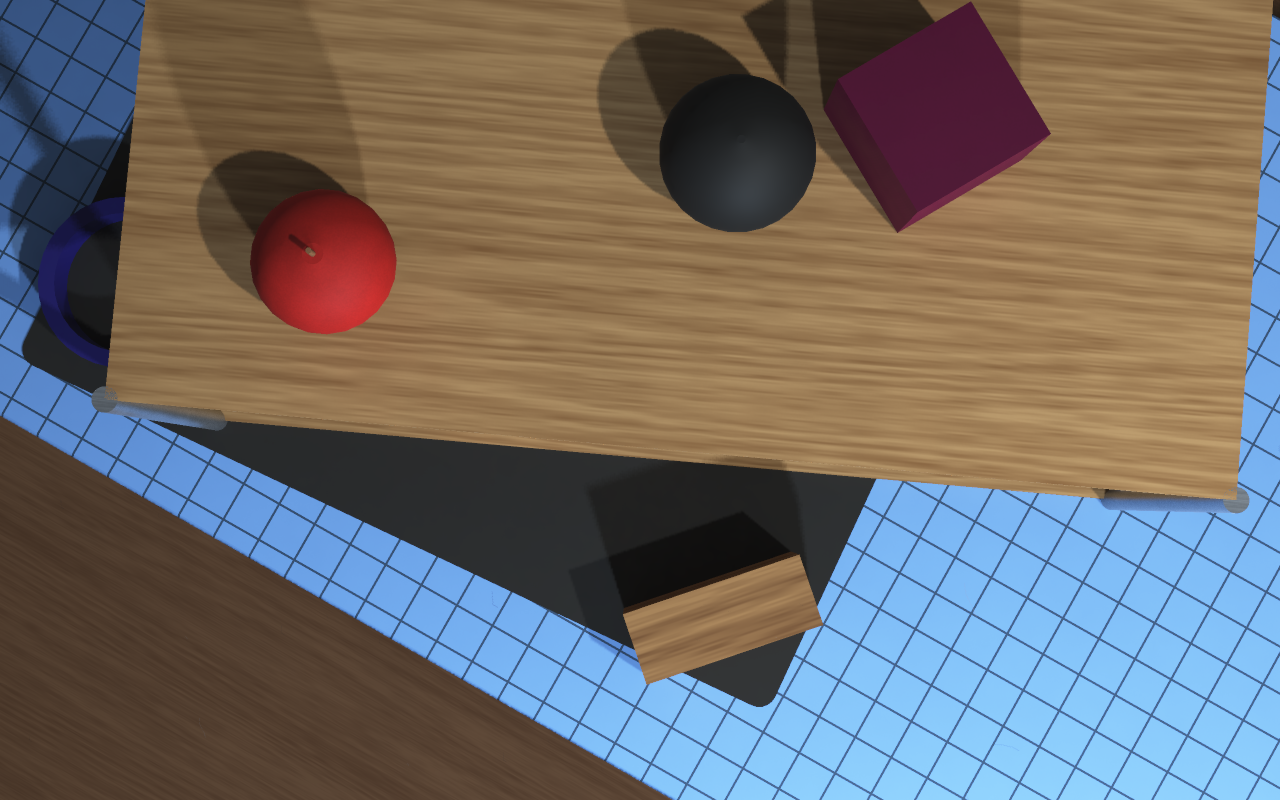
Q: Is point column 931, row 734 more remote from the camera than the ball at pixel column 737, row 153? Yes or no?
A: Yes.
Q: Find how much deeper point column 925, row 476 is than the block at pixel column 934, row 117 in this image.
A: Around 11.0 in.
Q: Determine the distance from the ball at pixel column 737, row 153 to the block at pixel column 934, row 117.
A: Around 3.2 in.
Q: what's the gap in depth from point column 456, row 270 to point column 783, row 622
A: Around 6.4 in.
